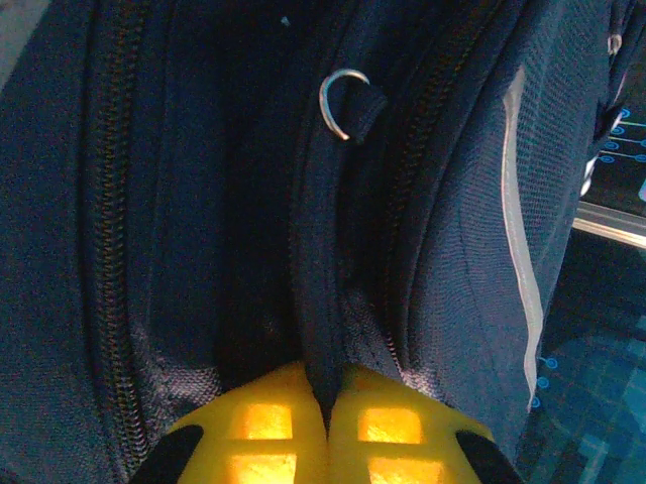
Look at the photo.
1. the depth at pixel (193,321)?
10 cm
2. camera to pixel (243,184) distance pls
9 cm
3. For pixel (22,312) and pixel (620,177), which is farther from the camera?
pixel (620,177)
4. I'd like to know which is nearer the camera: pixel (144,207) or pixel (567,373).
pixel (144,207)
